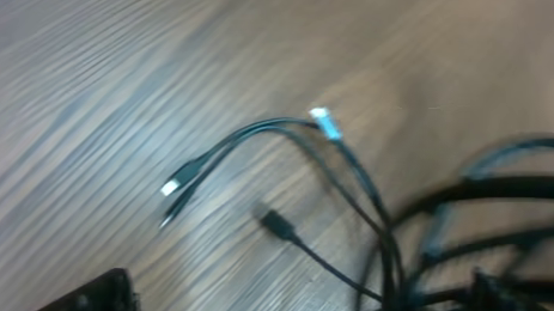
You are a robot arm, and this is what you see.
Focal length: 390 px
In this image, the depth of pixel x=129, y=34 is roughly 314mm.
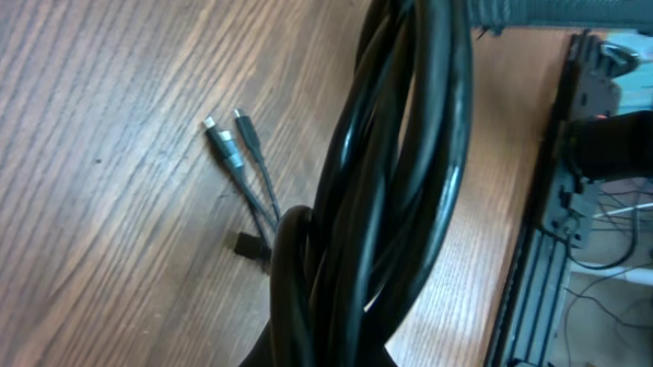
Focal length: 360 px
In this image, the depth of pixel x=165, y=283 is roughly 256mm.
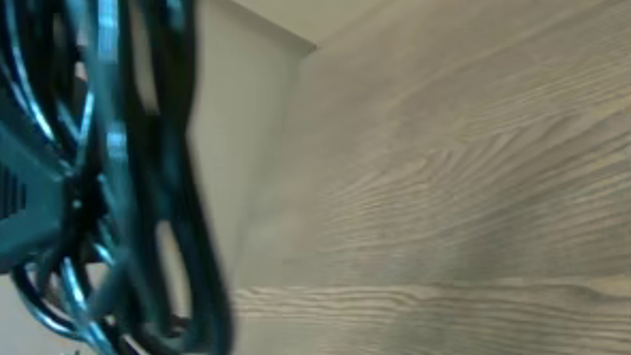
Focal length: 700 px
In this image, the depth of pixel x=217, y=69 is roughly 1087mm.
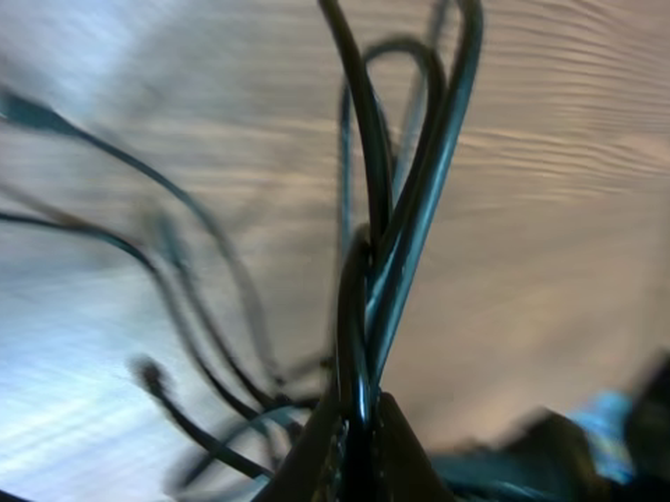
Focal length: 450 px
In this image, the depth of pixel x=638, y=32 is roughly 475mm.
